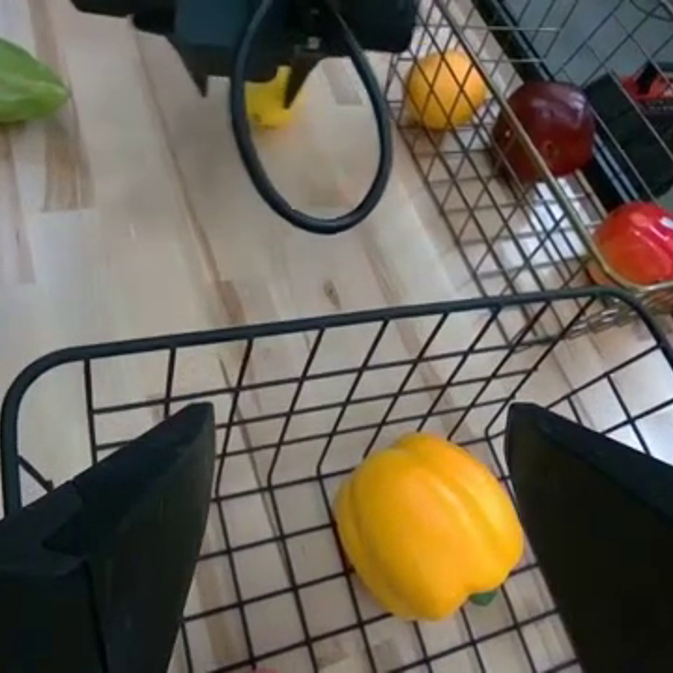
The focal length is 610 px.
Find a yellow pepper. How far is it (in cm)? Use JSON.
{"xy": [429, 528], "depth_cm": 26.6}
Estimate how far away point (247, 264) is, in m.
0.386
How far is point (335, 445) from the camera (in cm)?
34.6
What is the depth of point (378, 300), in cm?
40.4
